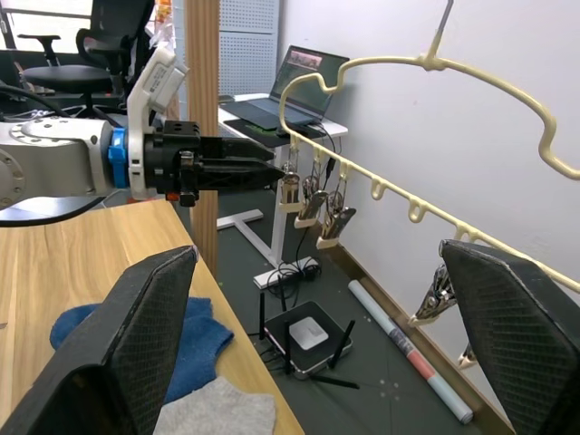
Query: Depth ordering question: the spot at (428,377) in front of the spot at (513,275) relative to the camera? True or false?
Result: false
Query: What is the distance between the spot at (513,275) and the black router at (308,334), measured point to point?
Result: 109.1 centimetres
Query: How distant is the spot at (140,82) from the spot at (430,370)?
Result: 117.2 centimetres
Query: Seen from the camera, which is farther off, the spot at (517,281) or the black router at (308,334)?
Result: the black router at (308,334)
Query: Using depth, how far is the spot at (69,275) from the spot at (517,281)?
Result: 56.2 centimetres
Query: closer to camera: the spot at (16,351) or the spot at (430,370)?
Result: the spot at (16,351)
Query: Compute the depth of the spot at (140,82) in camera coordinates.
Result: 25.8 centimetres
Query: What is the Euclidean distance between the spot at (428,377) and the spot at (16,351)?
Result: 108.6 centimetres
